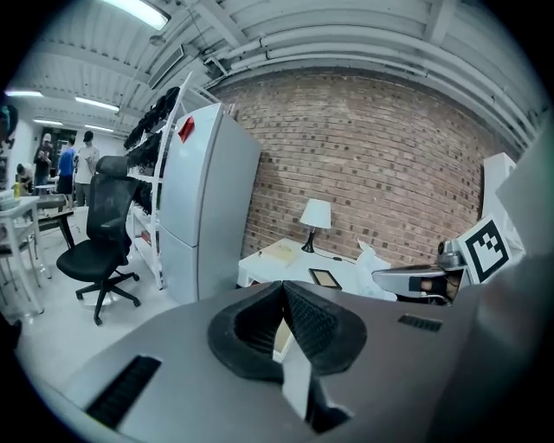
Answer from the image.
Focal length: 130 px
<question>Estimate the true distance between the surface at column 180, row 277 and the surface at column 310, row 117.</question>
<answer>1.688 meters.</answer>
<question>So how far away from us is the surface at column 230, row 193 in this picture?</question>
<answer>0.896 meters.</answer>
<question>Where along the depth axis is the surface at column 293, row 166, counting from the camera?</question>
<answer>1.064 meters.</answer>
